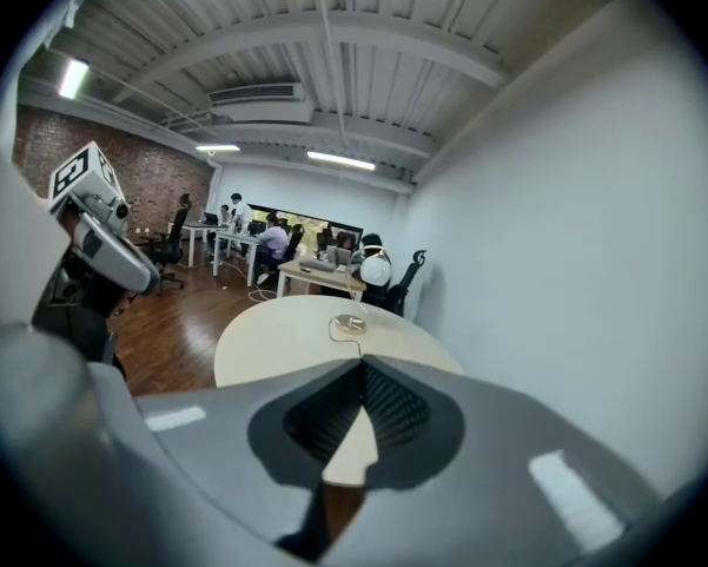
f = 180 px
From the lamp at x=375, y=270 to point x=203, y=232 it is 5920 mm.
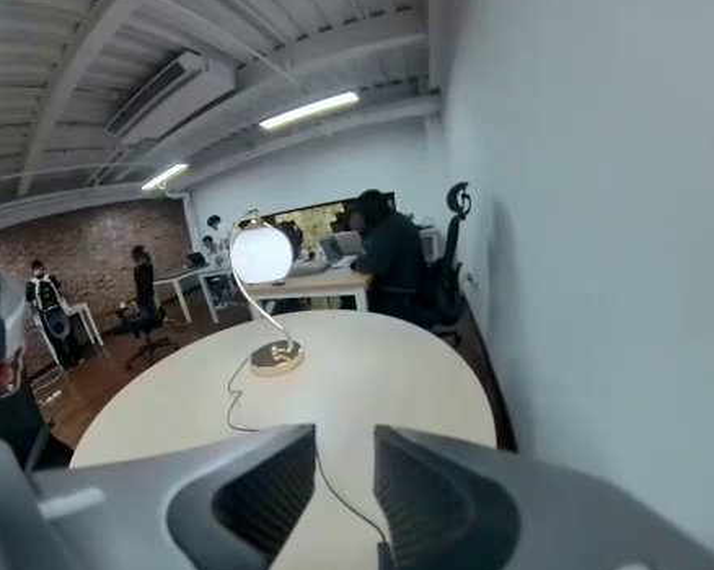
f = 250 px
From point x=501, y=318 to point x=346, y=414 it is 1159 mm.
